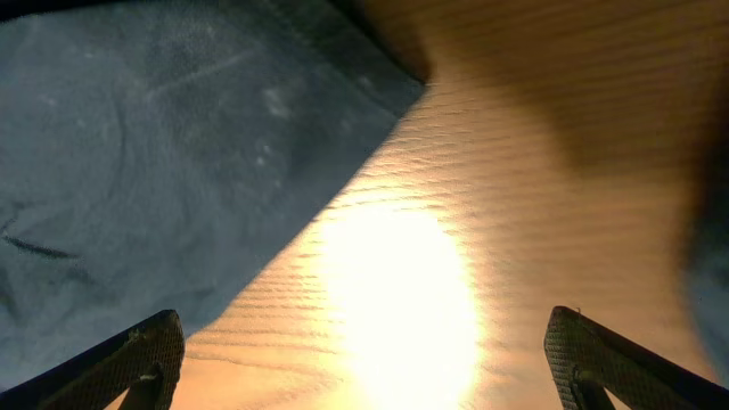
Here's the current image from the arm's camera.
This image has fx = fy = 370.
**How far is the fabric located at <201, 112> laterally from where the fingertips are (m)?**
left: 0.066 metres

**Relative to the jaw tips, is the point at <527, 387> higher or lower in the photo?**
lower

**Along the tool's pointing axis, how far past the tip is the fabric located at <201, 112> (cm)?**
approx. 8.1 centimetres

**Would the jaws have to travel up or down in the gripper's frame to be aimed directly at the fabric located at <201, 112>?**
up

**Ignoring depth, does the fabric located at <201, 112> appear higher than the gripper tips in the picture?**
yes

